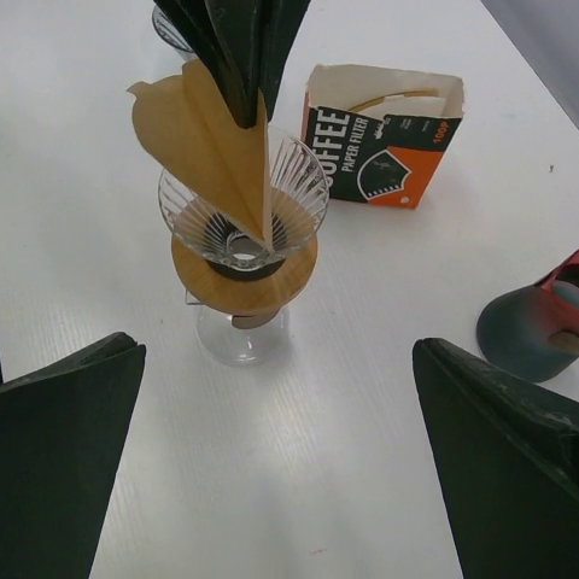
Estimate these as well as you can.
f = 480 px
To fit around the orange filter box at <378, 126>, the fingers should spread 13 centimetres.
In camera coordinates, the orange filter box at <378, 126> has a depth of 41 centimetres.
